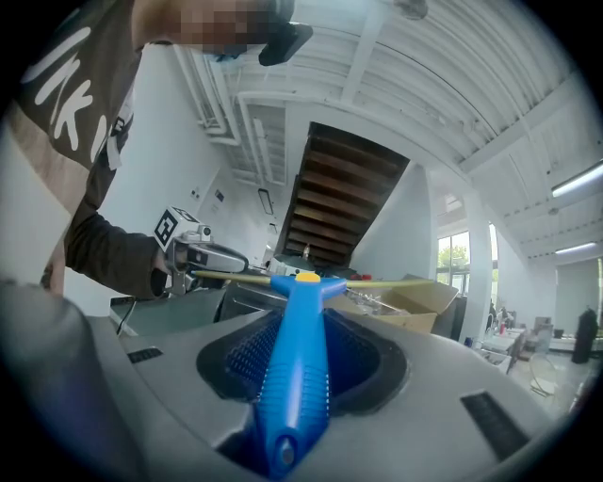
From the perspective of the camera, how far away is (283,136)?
1722mm

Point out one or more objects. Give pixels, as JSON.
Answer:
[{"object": "handle", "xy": [297, 377]}]

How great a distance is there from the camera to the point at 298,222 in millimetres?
2411

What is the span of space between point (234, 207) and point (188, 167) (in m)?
1.44

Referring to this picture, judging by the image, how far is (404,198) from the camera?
1.57 meters

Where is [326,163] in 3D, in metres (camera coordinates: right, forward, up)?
(0.309, 1.626, 0.968)

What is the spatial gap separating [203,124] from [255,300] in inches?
81.91

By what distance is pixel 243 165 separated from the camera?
233.4 centimetres

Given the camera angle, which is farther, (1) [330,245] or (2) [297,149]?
(1) [330,245]

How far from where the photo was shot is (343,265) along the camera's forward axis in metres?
2.76

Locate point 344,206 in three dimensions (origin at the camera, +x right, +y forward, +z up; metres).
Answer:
(0.637, 2.040, 0.515)

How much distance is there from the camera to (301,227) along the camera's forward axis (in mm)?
2403

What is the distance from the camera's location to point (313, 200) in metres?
2.01

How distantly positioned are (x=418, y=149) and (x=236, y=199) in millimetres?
3155

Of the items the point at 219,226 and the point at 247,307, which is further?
the point at 219,226

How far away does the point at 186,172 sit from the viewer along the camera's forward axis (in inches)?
54.46

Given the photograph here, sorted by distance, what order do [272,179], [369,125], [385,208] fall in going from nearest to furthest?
1. [369,125]
2. [385,208]
3. [272,179]

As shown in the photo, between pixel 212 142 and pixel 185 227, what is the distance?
2.23m
